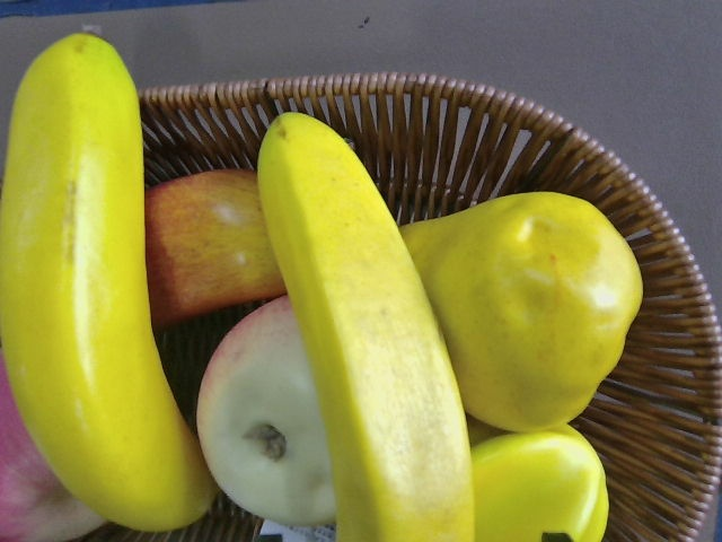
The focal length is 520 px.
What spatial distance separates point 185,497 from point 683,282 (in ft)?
0.60

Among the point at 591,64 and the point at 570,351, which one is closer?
the point at 570,351

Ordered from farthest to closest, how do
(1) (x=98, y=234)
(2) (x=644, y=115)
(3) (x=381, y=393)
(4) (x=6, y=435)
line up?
1. (2) (x=644, y=115)
2. (4) (x=6, y=435)
3. (1) (x=98, y=234)
4. (3) (x=381, y=393)

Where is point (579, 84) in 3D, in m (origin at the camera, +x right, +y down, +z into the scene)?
(0.086, -0.073, 0.207)

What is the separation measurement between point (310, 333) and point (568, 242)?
76 mm

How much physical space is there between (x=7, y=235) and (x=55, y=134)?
1.30 inches

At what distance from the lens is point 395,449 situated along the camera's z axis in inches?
5.27

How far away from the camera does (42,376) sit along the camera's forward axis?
151 mm

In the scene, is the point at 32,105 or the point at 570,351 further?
the point at 32,105

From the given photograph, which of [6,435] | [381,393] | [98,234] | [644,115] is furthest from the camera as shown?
[644,115]

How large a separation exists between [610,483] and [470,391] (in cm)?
8.6

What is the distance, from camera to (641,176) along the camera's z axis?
0.671 feet

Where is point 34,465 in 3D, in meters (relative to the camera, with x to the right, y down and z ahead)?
(-0.115, 0.069, 0.183)

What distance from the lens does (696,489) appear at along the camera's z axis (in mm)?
172

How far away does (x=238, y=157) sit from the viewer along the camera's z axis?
0.720 ft

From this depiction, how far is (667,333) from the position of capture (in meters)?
0.18

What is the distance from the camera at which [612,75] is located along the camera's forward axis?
204mm

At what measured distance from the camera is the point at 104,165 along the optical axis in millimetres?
162

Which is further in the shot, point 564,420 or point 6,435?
point 6,435

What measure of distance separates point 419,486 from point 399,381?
2.7cm

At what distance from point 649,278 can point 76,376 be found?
0.600 ft

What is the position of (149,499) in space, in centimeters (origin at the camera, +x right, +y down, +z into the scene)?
(-7.0, 7.5, 17.0)

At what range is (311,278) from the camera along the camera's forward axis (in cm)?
14.5
